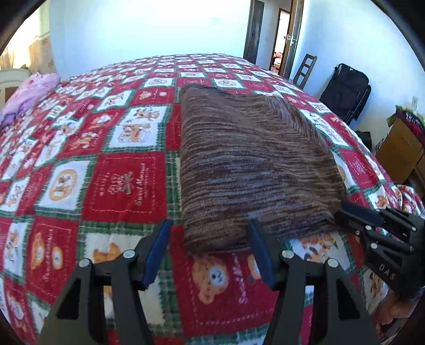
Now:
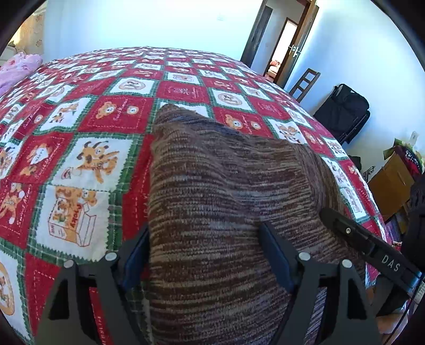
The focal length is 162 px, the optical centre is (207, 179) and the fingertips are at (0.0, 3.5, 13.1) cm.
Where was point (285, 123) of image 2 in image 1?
[269, 93]
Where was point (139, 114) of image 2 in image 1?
[168, 95]
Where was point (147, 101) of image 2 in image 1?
[170, 89]
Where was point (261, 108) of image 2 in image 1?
[251, 86]
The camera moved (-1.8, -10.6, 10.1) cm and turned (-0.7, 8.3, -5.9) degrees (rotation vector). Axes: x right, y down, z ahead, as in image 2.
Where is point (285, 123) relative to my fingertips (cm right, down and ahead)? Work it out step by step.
Same point in image 1: (269, 93)
Lens distortion: too large to triangulate
Estimated depth ≈ 27.7 cm
Right of the camera ≈ 15.3 cm
Down from the camera ≈ -10.9 cm
Offset = (right, down, depth) - fingertips = (15.3, -10.9, 27.7) - (0.0, 3.5, 13.1) = (15.3, -14.4, 14.6) cm
Is that point where the fingertips would close? no
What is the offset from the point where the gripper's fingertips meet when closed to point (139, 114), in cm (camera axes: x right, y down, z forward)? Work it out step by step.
Same point in image 1: (168, 95)
Lens distortion: too large to triangulate
Estimated depth ≈ 18.4 cm
Right of the camera ≈ -8.8 cm
Down from the camera ≈ -8.3 cm
Offset = (right, down, depth) - fingertips = (-8.8, -8.3, 18.4) - (0.0, 3.5, 13.1) = (-8.8, -11.8, 5.3) cm
Is that point where the fingertips would close? no
